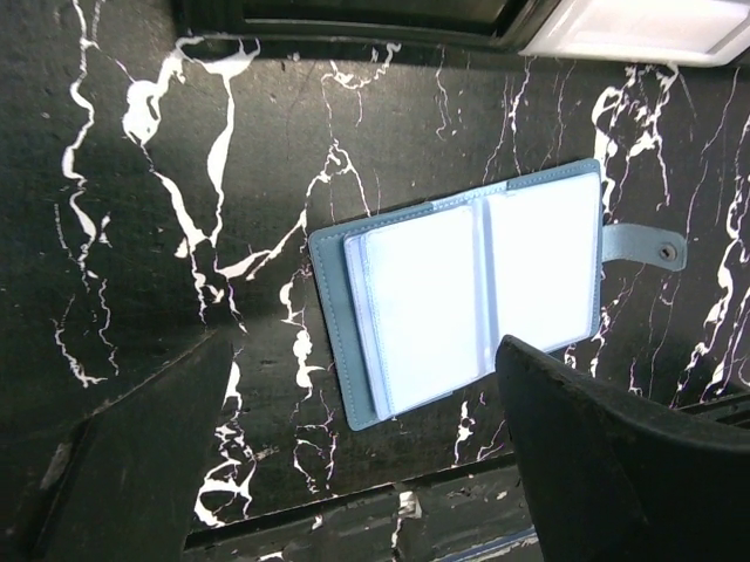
The separation between the fingertips and the blue card holder near (x=425, y=283) measures 7.5 cm.
